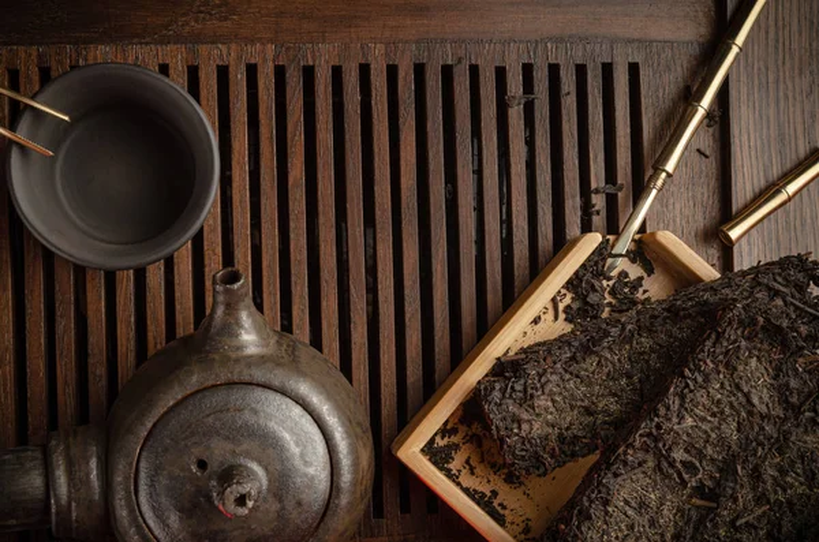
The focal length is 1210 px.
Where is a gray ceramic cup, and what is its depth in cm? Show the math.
Location: (113, 168)
Edge pixels: (18, 212), (206, 122)
Size in pixels = sqrt((206 - 18)^2 + (212 - 122)^2) = 208 px
True size: about 7.7 cm
Depth = focal length * true size / size in pixels = 1210 * 7.7 / 208 = 44.8 cm
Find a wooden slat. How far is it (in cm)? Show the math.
Location: (386, 284)
Edge pixels: (378, 47), (391, 518)
Size in pixels = sqrt((391 - 378)^2 + (518 - 47)^2) = 471 px
True size: about 18.5 cm
Depth = focal length * true size / size in pixels = 1210 * 18.5 / 471 = 47.5 cm
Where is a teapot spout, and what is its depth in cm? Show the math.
Location: (232, 317)
Edge pixels: (231, 268), (234, 351)
Size in pixels = sqrt((234 - 231)^2 + (351 - 268)^2) = 83 px
True size: about 2.8 cm
Depth = focal length * true size / size in pixels = 1210 * 2.8 / 83 = 40.8 cm
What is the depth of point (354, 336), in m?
0.47
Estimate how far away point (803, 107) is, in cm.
48.6
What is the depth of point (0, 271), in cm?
46.2
